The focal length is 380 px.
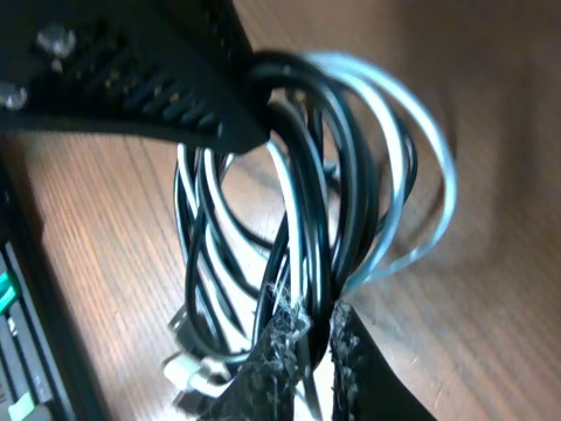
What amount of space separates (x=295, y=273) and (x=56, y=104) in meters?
0.07

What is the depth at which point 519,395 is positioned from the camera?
161 mm

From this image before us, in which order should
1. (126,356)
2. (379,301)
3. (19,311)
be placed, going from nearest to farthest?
(379,301), (126,356), (19,311)

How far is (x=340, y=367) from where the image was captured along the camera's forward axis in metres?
0.07

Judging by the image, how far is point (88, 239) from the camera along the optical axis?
0.30 m

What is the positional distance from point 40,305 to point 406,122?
0.958ft

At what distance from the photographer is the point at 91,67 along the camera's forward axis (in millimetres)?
74

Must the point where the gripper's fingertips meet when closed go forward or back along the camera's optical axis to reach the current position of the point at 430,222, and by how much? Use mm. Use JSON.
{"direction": "forward", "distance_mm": 91}

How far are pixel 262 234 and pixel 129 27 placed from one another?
0.17 m

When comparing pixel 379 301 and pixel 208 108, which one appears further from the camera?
pixel 379 301

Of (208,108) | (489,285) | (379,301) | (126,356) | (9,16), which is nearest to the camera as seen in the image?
(9,16)

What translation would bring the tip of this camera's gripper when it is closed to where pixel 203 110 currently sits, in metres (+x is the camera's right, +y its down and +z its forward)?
(-0.025, -0.059, 0.001)

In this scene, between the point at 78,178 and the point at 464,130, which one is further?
the point at 78,178

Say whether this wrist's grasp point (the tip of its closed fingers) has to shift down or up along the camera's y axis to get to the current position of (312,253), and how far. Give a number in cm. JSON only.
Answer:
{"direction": "up", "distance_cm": 2.3}

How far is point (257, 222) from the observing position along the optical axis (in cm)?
23.1

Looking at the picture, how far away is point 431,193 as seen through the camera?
18.6 cm

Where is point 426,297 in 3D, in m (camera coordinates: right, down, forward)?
(0.072, 0.043, 0.183)

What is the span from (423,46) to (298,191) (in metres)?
0.14

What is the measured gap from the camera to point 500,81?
17.7 cm

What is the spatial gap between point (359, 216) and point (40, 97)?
7.9 centimetres

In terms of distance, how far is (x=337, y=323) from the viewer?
3.41 inches

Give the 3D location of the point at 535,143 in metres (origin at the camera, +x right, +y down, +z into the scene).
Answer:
(0.118, -0.031, 0.167)

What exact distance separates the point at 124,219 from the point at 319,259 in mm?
220

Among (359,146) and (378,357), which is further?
(359,146)

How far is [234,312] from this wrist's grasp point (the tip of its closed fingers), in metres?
0.14

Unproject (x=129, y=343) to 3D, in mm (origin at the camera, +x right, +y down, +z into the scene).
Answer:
(-105, 92, 269)

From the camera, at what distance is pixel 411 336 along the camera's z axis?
0.604ft
